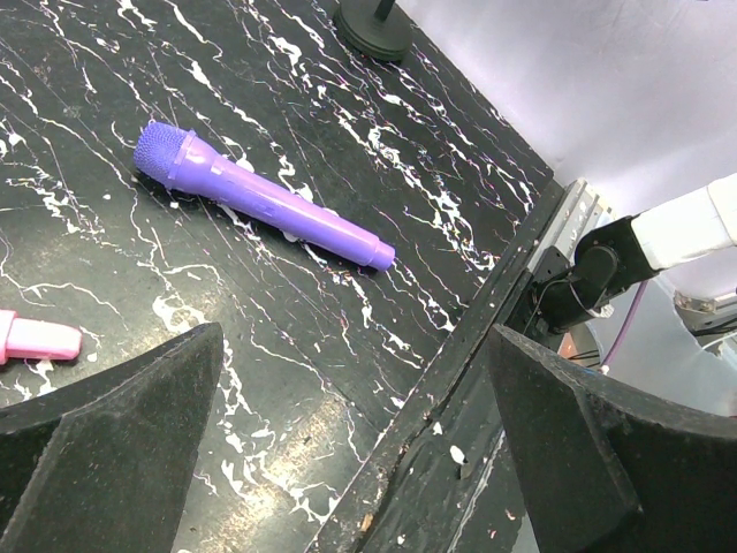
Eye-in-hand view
Work out how far left or right the microphone at (169, 154) is from the claw. Give it in centimeters. Round it.
14 cm to the left.

Estimate the distance between the camera and the microphone at (169, 154). Give it in centimeters. Round it.
34 cm.

